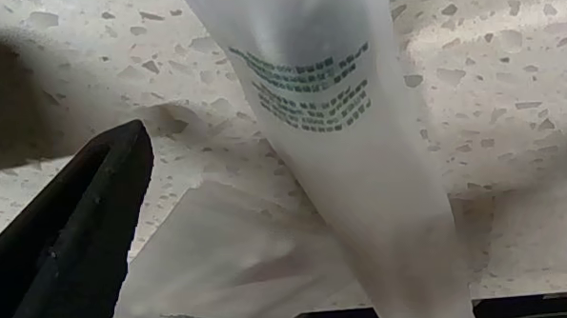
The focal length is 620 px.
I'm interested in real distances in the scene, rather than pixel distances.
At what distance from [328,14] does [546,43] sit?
43mm

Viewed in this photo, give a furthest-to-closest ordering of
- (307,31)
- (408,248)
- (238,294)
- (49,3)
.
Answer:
1. (238,294)
2. (408,248)
3. (49,3)
4. (307,31)

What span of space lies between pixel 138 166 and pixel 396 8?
0.06 metres

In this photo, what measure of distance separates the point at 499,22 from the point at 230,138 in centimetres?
6.4

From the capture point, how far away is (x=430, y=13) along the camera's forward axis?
0.354 ft

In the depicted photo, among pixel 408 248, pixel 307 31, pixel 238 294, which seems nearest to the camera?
pixel 307 31

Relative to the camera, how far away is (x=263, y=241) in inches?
6.89

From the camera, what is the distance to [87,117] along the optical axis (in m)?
0.14

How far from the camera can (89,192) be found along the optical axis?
0.320 feet

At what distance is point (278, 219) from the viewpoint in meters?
0.17

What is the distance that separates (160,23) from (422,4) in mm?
47

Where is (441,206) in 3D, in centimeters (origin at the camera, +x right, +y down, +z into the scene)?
(3.6, 1.1, 14.0)

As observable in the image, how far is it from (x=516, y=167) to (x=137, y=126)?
8.3cm

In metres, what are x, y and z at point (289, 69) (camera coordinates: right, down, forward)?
(0.001, -0.014, 0.100)

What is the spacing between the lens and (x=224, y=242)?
17.6 cm

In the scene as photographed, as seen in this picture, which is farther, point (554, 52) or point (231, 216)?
point (231, 216)

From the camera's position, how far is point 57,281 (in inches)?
3.23

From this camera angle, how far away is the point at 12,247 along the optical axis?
0.09 meters

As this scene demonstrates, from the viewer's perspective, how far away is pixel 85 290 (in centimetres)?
9.2

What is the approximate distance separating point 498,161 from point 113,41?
8.5cm

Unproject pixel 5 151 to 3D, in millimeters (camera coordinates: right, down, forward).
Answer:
(-67, -2, 157)
